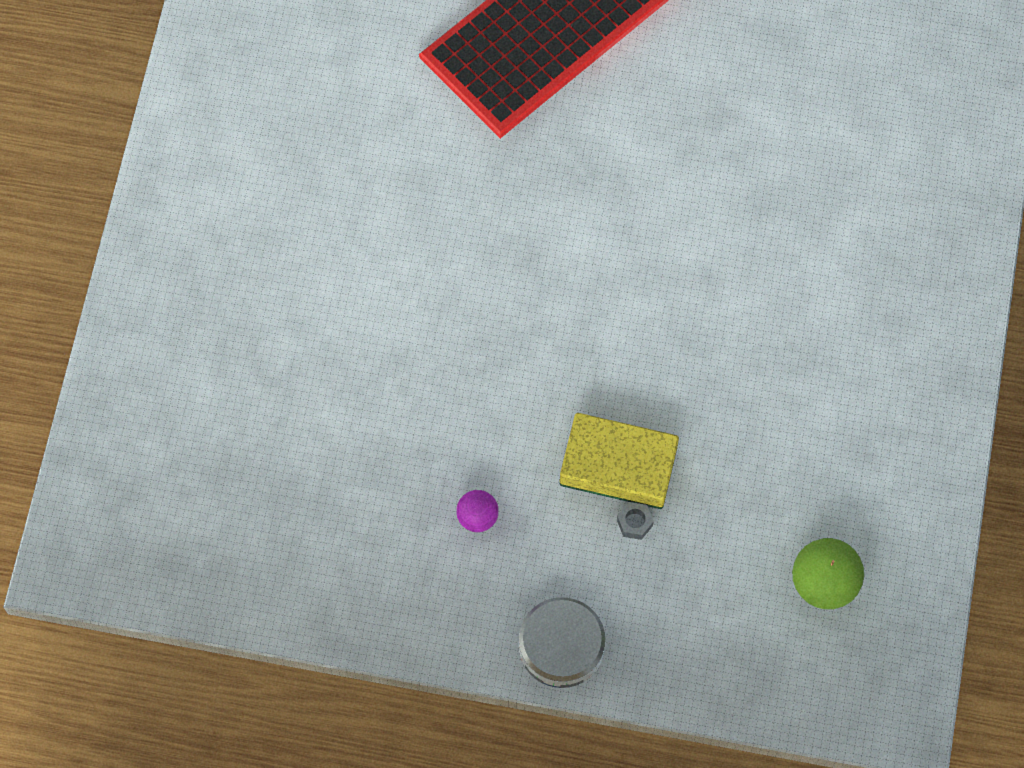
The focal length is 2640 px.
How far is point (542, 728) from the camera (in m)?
3.508
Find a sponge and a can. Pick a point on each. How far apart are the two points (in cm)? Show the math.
Sponge: at (618, 460), depth ≈ 265.1 cm
Can: at (561, 642), depth ≈ 258.5 cm
Difference in the image plane ≈ 18.6 cm
Depth difference = 265.1 - 258.5 = 6.6 cm
Distance = √(difference in the image plane² + depth difference²) = √(18.6² + 6.6²) = 19.7 cm
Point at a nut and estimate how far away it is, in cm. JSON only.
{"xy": [639, 511], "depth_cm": 265.7}
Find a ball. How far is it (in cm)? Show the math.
Location: (477, 511)
Edges: (456, 511), (498, 511)
Size in the image = 498 - 456 = 42 px
Physical size ≈ 4.2 cm
Depth = focal length · physical size / size in the image = 2640 · 4.2 / 42 = 264.0 cm
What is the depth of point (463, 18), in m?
2.850
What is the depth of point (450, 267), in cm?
276.2
